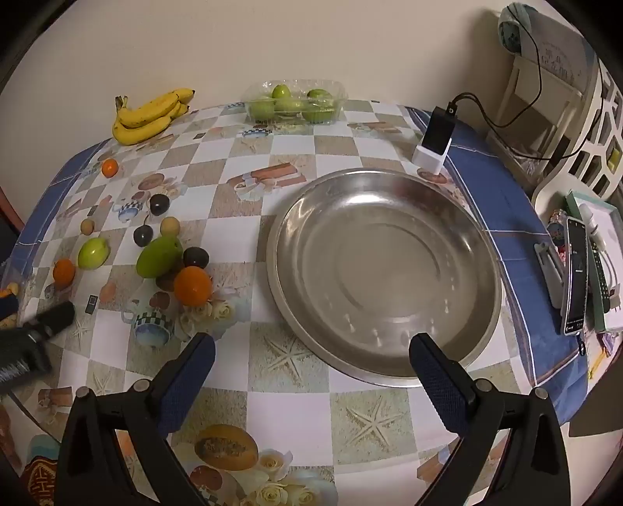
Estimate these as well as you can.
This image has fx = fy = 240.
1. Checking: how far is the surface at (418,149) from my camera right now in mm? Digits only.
302
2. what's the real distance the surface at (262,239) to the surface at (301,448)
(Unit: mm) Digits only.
201
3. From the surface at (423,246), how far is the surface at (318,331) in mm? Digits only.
149
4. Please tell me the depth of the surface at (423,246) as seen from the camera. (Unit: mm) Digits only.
243
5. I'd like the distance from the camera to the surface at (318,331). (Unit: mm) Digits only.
193
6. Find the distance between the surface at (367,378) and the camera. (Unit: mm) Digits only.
149
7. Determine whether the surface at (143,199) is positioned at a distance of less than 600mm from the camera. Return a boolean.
true
